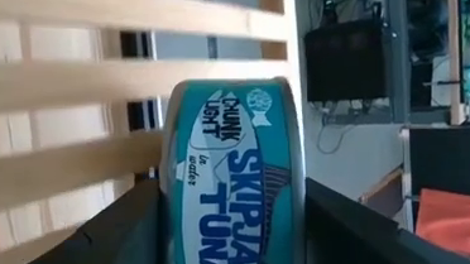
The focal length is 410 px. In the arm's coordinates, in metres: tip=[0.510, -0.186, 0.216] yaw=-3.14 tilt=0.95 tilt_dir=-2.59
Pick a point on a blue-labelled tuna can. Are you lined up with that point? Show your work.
Blue-labelled tuna can: at (231, 226)
Where the gripper would land, going straight down: (111, 185)
Error right in the image ≈ -0.013 m (measured in the arm's xy plane; from this camera angle, the point appears right of the landing spot)
Error up in the image ≈ -0.006 m
Image right, in the arm's axes = (cos(yaw), sin(yaw)) = (cos(-3.14), sin(-3.14)) = (-1.000, -0.002)
Image up, in the arm's axes = (-sin(yaw), cos(yaw)) = (0.002, -1.000)
Move = error right × image right + error up × image up = -0.013 × (-1.000, -0.002) + (-0.006) × (0.002, -1.000) = (0.013, 0.006) m
Goal = tip + move = (0.510, -0.186) + (0.013, 0.006) = (0.523, -0.180) m
Length of the move = √(0.013² + 0.006²) = 0.014 m
Lined up (within 0.02 m)? 0.014 < 0.02, so yes
